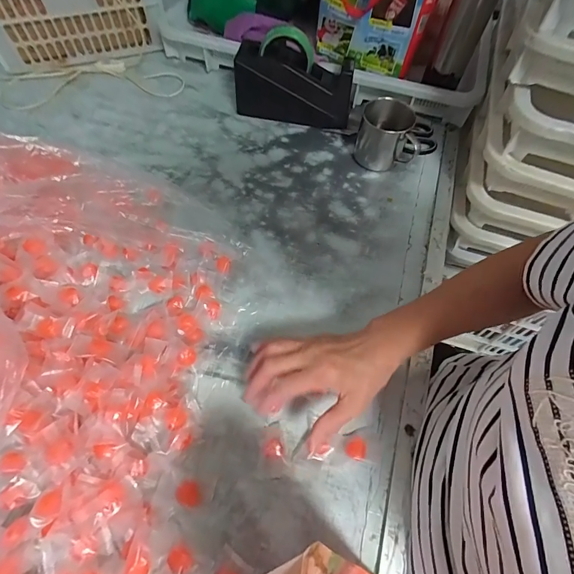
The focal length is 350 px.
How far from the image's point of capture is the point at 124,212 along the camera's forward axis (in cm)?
44.6

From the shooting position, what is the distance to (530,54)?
0.408 m

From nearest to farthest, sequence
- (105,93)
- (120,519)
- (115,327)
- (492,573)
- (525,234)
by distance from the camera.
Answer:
(492,573), (120,519), (115,327), (525,234), (105,93)

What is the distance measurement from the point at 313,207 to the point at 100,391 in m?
0.374

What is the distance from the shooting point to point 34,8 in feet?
1.987

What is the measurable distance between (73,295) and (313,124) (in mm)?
475

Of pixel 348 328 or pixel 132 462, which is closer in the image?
pixel 132 462

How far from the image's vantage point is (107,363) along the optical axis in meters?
0.366

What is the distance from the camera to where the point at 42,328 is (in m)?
0.378

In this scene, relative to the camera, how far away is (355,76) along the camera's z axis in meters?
0.608

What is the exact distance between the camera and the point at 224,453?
35.5 centimetres

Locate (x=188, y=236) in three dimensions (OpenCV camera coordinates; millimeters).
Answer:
(-131, -67, 465)

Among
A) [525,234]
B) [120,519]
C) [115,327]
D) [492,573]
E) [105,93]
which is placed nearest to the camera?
[492,573]

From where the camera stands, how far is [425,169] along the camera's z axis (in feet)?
1.966

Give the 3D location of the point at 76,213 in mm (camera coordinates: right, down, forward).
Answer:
(-255, -89, 422)

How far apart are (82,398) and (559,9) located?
24.96 inches

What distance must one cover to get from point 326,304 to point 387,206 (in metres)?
0.203

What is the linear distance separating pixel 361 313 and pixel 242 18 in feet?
1.891

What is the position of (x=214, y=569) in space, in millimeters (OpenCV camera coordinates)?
(-63, 244, 302)

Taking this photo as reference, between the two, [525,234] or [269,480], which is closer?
[269,480]

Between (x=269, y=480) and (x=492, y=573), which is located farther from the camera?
(x=269, y=480)

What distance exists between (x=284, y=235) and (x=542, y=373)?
35.5 cm

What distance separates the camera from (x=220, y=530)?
32.7 centimetres
